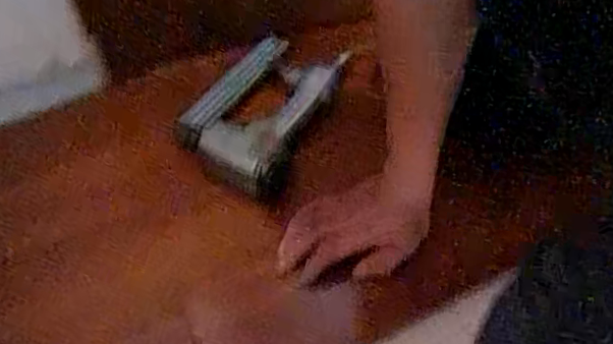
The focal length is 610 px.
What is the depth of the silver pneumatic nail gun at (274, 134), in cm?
77.0
